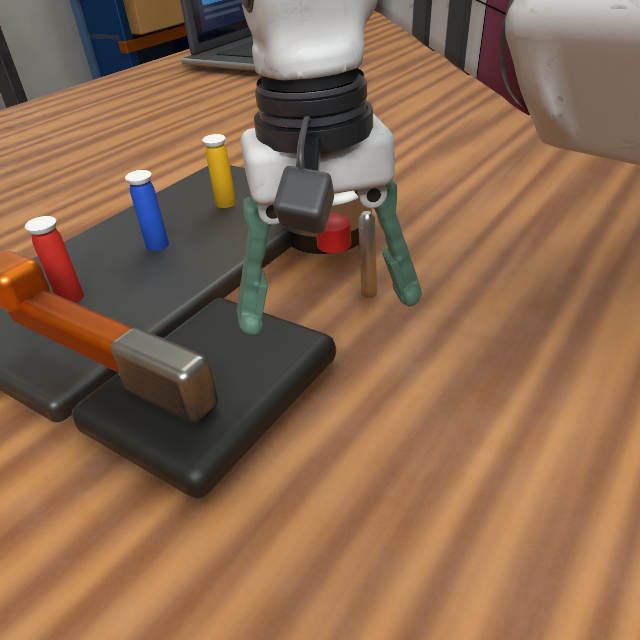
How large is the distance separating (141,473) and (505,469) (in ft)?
0.853

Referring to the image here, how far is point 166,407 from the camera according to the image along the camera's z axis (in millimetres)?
415

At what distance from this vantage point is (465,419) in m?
0.437

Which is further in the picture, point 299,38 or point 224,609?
point 224,609

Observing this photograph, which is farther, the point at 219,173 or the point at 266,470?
the point at 219,173

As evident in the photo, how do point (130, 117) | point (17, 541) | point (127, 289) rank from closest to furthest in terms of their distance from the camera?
point (17, 541) → point (127, 289) → point (130, 117)

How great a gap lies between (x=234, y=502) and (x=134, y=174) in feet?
1.250

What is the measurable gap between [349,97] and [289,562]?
0.902ft

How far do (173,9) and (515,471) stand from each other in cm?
353.0

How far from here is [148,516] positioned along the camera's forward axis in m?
0.389

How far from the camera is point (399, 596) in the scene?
1.090 ft

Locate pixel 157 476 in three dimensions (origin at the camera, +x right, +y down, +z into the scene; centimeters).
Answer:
(-11.3, 10.9, 40.1)

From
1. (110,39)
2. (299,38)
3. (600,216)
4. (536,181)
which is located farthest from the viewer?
(110,39)

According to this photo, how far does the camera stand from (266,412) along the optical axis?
0.426 m

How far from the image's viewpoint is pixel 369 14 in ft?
0.964

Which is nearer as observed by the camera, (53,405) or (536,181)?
(53,405)

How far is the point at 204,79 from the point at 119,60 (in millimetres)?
2257

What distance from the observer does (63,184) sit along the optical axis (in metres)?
0.887

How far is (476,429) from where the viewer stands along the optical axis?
1.406ft

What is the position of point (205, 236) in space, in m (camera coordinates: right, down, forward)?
(-0.133, -0.097, 0.668)

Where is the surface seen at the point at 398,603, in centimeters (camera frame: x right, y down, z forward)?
(4.5, 16.2, 32.9)

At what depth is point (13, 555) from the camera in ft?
1.224

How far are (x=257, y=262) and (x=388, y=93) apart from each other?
0.893 m
